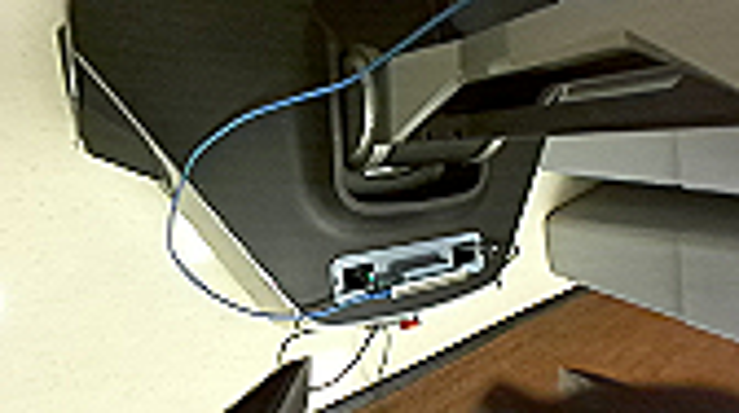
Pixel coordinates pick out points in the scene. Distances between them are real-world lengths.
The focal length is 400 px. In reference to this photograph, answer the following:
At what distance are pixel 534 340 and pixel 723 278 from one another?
460 mm

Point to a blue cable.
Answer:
[200, 151]

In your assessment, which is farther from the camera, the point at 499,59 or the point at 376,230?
the point at 376,230

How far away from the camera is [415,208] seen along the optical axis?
460 millimetres

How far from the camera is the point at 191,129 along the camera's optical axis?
0.377 meters

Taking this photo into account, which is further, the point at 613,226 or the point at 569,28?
the point at 613,226

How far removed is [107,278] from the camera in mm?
639

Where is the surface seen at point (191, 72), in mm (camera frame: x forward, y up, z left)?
(379, 128, 169)

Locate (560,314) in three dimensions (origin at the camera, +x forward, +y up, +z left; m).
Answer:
(1.209, -0.328, -0.581)

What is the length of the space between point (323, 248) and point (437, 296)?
0.169m

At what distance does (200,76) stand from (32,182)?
0.403 m

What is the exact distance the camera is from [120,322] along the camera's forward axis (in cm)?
65.3

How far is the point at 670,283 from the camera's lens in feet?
2.825

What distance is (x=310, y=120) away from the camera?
41.4 centimetres

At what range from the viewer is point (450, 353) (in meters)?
0.990

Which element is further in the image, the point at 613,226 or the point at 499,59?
the point at 613,226

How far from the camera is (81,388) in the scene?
640 mm

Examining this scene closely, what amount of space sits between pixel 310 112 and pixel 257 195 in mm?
102
